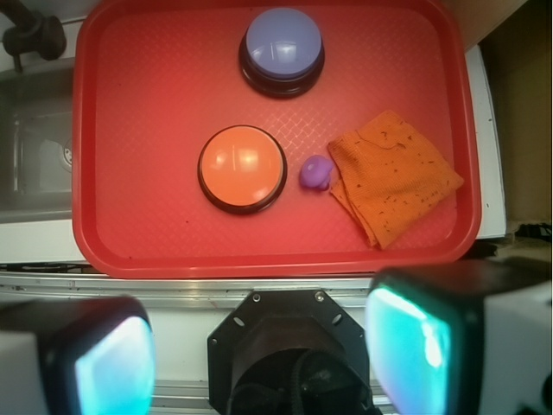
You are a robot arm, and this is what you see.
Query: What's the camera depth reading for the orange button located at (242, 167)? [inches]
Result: 9.9
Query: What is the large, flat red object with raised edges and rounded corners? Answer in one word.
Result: Tray
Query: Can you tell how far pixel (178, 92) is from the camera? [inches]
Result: 11.3
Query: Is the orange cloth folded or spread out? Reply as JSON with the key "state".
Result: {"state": "folded"}
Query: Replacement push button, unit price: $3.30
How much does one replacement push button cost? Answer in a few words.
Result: $3.30
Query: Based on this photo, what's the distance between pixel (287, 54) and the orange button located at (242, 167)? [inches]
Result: 4.5
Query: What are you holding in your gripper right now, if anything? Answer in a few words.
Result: Nothing, it's empty.
